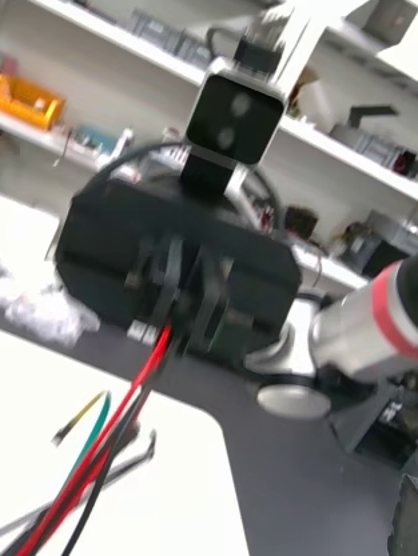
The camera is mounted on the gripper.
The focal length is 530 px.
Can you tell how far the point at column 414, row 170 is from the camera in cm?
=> 290
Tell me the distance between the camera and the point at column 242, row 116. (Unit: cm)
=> 25
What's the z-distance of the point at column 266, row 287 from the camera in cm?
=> 25
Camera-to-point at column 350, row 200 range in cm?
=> 318
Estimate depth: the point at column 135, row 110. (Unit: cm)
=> 278
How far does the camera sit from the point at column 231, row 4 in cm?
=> 268
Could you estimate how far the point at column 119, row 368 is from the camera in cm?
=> 250
